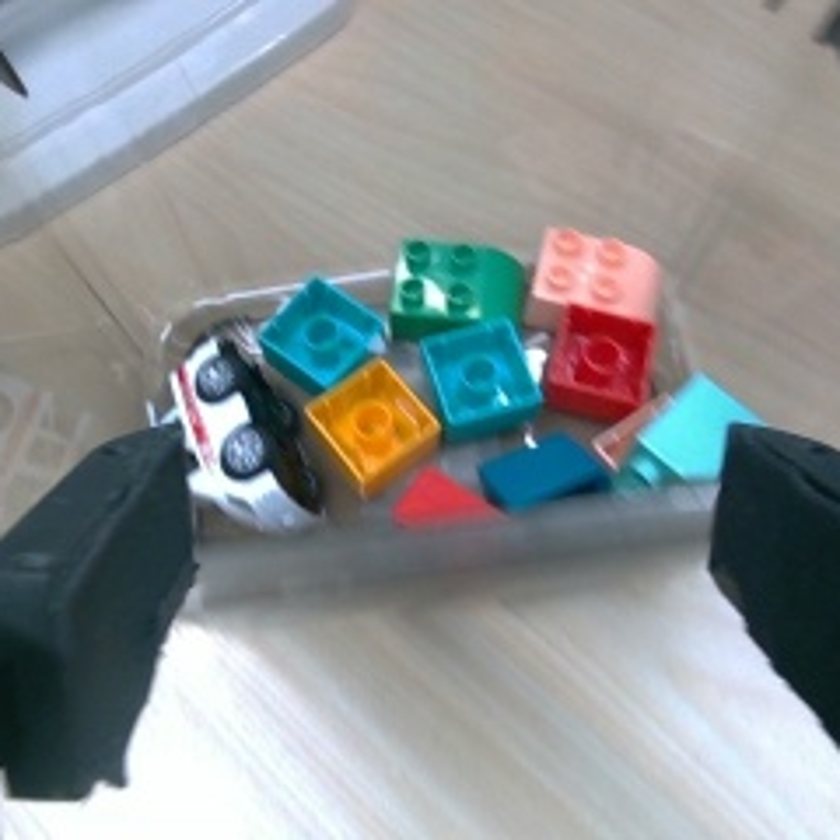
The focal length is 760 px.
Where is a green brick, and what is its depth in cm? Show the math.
Position in the image: (453, 285)
Opposite edges: (394, 287), (523, 300)
Apparent span = sqrt((523 - 394)^2 + (300 - 287)^2) = 130 px
Real span: about 4.6 cm
Distance from the camera = focal length * real span / apparent span = 760 * 4.6 / 130 = 26.9 cm
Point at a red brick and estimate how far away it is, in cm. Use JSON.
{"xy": [600, 362], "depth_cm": 26.0}
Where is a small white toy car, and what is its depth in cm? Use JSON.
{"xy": [232, 435], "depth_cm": 22.3}
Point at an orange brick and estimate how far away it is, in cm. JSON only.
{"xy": [372, 425], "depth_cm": 25.6}
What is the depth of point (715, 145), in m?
0.240
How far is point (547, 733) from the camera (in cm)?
23.0
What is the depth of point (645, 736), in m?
0.229
